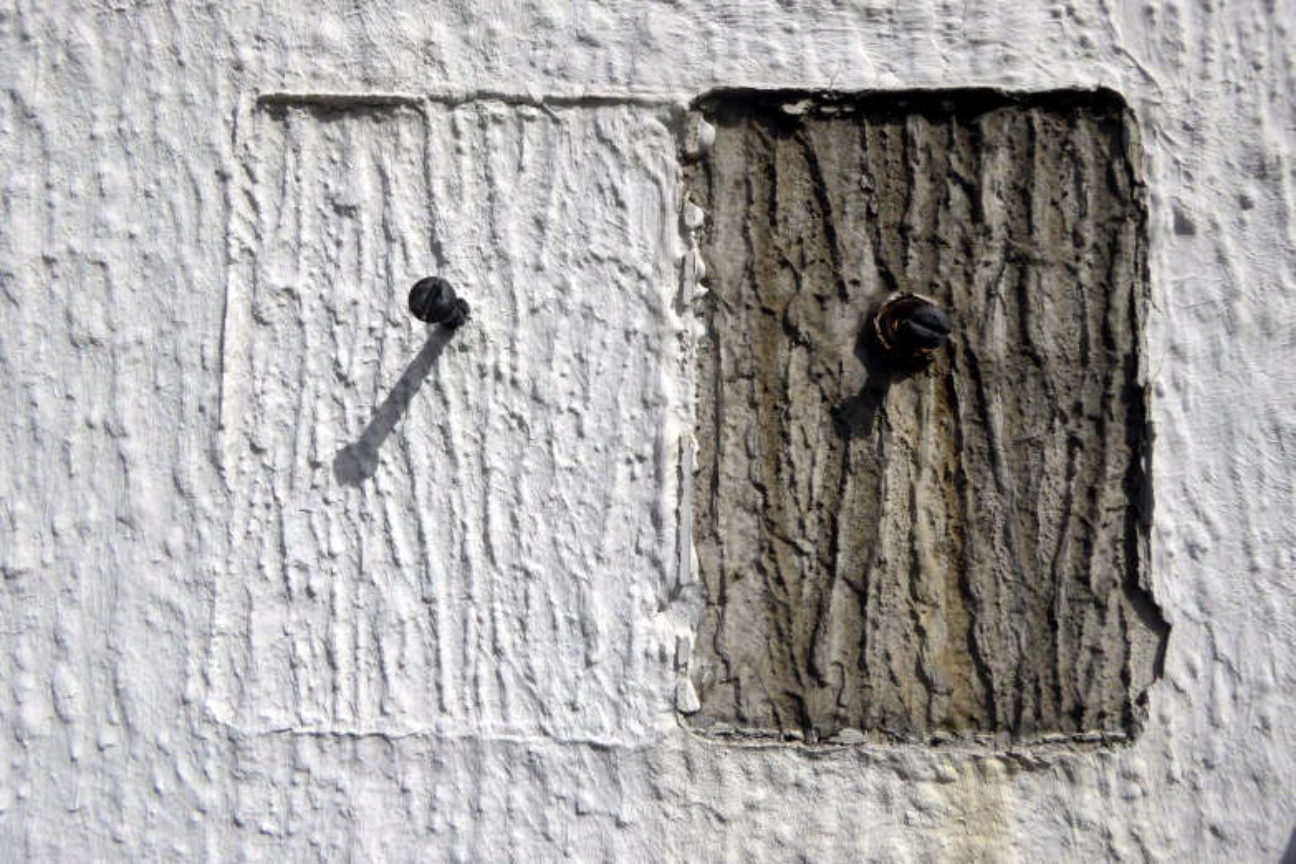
Question: please estimate depth for the protruding bolt at (911, 328)
Report lengths in inches.
Answer: 8.7

Question: Work out how far the square cutout in wall is from the camera's viewpoint. Report lengths in inches.
Answer: 9.1

Question: The surface at (1280, 204) — depth? Report lengths in inches.
Answer: 9.1

Question: Based on this photo, what's the distance between the protruding bolt at (911, 328) and the surface at (629, 502)? Report lengths in inches.
Answer: 2.5

Question: I need the actual distance from the square cutout in wall at (929, 459) to the surface at (1280, 204), not the on-screen one. Report lengths in inches.
Answer: 3.3

